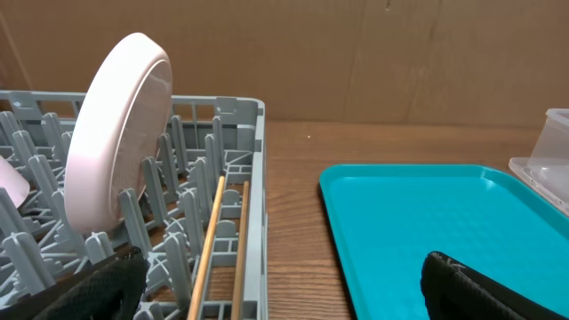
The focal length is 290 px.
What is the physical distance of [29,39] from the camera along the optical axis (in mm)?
527

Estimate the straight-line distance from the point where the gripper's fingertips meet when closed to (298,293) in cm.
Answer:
19.7

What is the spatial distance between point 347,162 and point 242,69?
275mm

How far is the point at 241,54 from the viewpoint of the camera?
0.551 m

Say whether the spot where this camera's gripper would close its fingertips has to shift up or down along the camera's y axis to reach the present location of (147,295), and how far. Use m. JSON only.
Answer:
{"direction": "down", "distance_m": 0.082}

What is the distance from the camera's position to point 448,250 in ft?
1.047

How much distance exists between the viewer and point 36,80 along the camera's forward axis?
0.567 meters

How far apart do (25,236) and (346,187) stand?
34.4 centimetres

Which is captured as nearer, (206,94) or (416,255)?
(416,255)

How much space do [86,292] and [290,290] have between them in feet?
0.757

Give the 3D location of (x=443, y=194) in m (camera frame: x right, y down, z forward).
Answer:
(0.225, 0.047, 0.409)

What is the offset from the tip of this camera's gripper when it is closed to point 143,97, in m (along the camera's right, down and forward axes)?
(-0.115, -0.086, 0.139)

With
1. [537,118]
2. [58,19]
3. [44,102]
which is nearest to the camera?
[44,102]

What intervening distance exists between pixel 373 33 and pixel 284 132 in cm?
25.0

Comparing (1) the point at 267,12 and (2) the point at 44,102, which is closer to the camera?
(2) the point at 44,102

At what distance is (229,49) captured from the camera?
54.5 cm

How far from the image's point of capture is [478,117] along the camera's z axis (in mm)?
641

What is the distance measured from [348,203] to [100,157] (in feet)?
0.947

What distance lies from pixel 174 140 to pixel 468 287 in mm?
385

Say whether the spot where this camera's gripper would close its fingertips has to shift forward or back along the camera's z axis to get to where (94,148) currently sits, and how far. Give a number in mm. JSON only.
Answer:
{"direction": "forward", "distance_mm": 102}

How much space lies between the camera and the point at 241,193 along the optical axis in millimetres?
385

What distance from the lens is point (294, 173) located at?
0.442 meters

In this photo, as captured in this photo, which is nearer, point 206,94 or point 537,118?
point 206,94

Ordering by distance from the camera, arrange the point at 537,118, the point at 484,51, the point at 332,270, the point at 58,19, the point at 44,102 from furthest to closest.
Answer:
the point at 537,118 > the point at 484,51 > the point at 58,19 > the point at 44,102 > the point at 332,270

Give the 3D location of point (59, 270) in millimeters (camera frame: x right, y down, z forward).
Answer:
(-209, 102, 264)

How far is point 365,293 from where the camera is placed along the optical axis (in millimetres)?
269

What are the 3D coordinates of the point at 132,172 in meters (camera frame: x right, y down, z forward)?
(-0.143, 0.010, 0.270)
